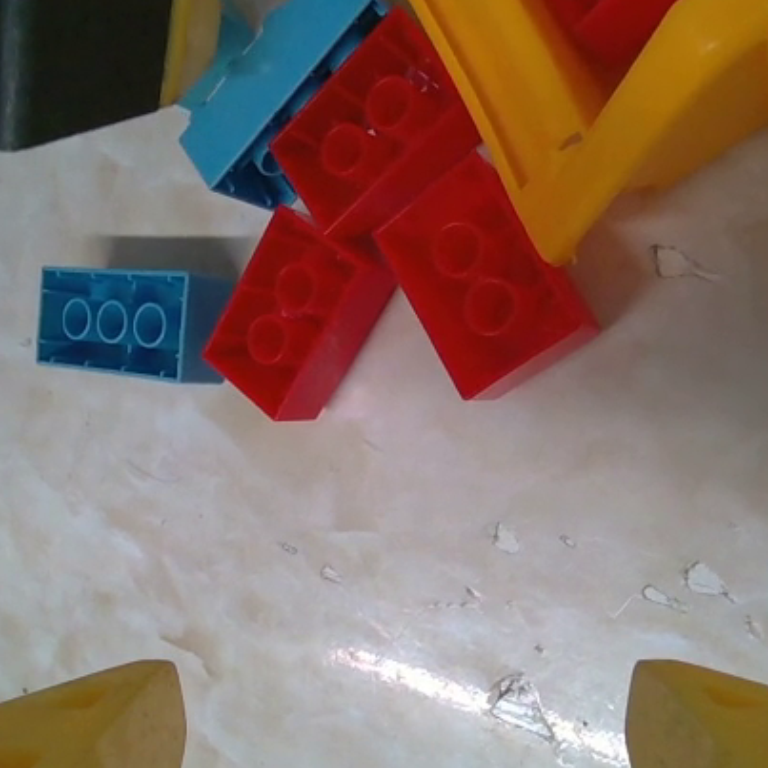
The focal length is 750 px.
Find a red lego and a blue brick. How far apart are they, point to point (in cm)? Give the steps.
Red lego: at (385, 128), depth ≈ 18.0 cm
Blue brick: at (119, 321), depth ≈ 23.1 cm
Difference across the image ≈ 9.2 cm
Depth difference = 23.1 - 18.0 = 5.1 cm
Straight-line distance = sqrt(difference across the image^2 + depth difference^2) = sqrt(9.2^2 + 5.1^2) = 10.5 cm
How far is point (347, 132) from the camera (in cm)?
18.6
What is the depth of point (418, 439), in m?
0.203
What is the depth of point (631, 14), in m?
0.151
